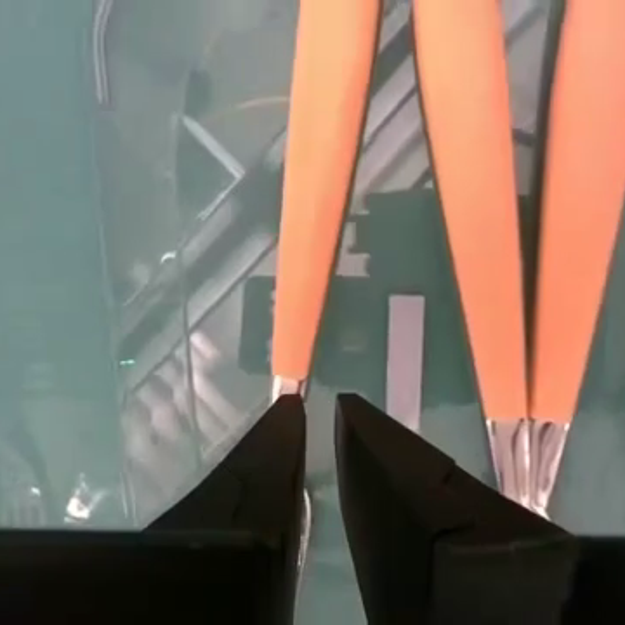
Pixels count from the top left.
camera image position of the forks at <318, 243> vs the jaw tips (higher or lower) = Higher.
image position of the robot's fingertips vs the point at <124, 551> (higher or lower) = Higher.
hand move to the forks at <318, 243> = Right 0.4 cm / up 2.3 cm / forward 4.8 cm.
